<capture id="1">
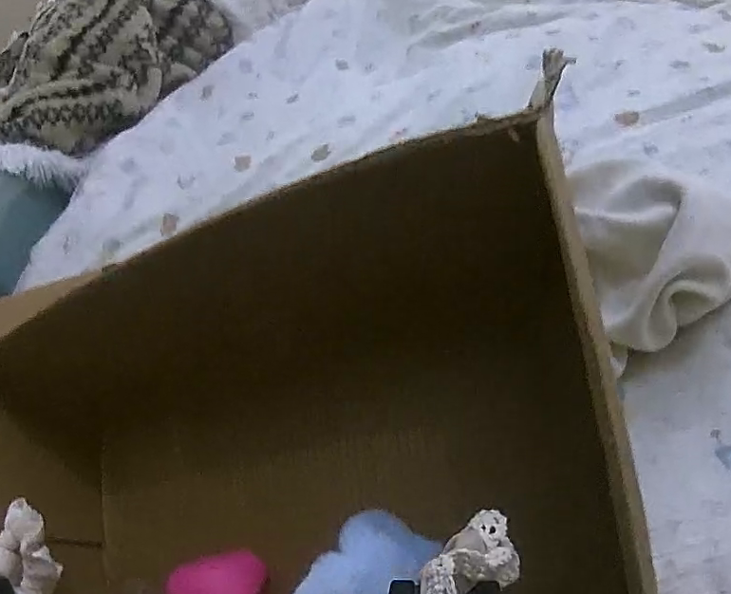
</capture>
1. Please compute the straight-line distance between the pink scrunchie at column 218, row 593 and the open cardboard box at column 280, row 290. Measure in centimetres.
Approximately 12.3 centimeters.
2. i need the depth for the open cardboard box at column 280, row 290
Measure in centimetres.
Roughly 23.2 centimeters.
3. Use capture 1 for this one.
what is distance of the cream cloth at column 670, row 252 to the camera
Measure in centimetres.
Roughly 22.2 centimeters.
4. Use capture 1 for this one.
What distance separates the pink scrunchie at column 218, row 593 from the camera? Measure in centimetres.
20.7 centimeters.
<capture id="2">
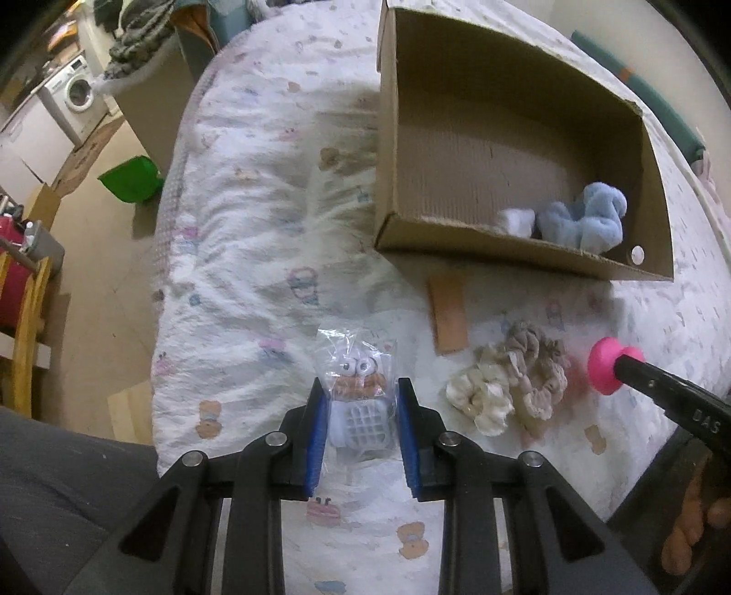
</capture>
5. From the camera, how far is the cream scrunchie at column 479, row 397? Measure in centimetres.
About 16.8 centimeters.
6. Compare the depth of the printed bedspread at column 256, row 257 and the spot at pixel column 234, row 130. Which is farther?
The spot at pixel column 234, row 130 sits farther back.
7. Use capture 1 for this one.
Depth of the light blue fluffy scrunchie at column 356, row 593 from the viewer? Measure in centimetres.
Looks like 14.7 centimeters.
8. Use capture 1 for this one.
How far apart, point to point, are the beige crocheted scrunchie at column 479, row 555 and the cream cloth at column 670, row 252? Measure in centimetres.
16.8 centimeters
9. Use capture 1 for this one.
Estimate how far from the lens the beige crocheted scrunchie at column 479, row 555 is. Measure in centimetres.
It's roughly 11.3 centimeters from the lens.
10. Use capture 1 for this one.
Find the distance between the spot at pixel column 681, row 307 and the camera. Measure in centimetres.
Looks like 23.1 centimeters.
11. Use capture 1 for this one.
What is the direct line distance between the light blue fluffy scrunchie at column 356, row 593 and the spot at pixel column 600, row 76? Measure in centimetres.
Looks like 47.7 centimeters.
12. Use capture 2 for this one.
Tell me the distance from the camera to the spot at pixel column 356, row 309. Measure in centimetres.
It's roughly 18.8 centimeters from the lens.
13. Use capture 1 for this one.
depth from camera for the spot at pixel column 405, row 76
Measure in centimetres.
Approximately 67.9 centimeters.
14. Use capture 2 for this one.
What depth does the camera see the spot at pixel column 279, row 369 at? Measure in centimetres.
Depth: 18.0 centimeters.
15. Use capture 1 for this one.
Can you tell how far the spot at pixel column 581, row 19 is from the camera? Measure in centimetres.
Looks like 58.5 centimeters.
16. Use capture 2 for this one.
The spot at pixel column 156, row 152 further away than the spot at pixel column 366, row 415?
Yes
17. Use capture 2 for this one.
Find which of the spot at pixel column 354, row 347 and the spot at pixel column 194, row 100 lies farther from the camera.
The spot at pixel column 194, row 100 is the more distant one.
